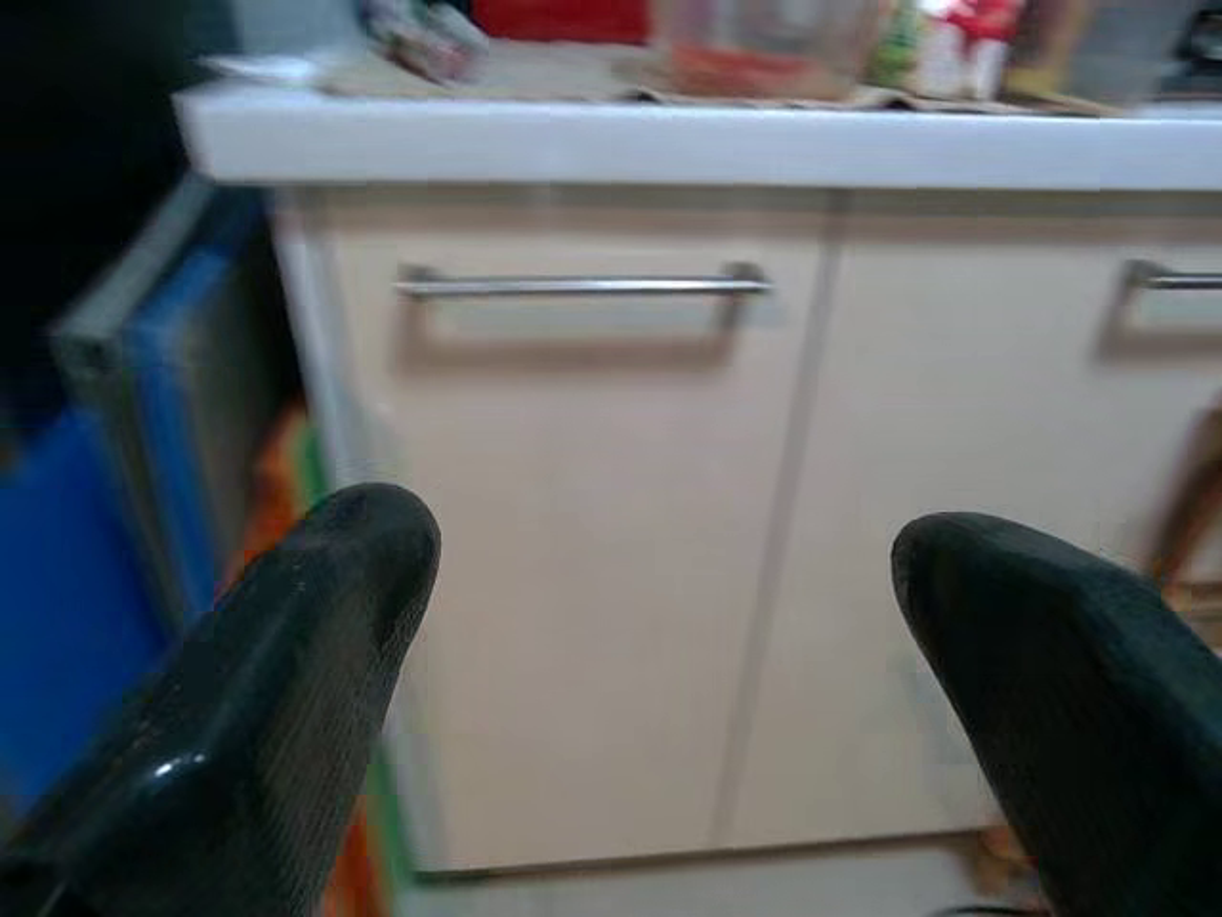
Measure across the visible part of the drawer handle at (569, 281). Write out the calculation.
Actual span ≈ 20.9 cm
Endpoints: (396, 282), (768, 280)
Span in pixels = √((768 − 396)² + (282 − 280)²) = 372 px
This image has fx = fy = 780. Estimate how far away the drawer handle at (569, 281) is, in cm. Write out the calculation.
Distance = focal length × actual span ÷ span in pixels = 780 × 20.9 ÷ 372 = 43.8 cm
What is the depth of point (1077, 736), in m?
0.068
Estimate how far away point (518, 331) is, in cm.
44.9
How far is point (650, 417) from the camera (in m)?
0.498
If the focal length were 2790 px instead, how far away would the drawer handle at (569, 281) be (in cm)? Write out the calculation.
Distance = focal length × actual span ÷ span in pixels = 2790 × 20.9 ÷ 372 = 156.7 cm
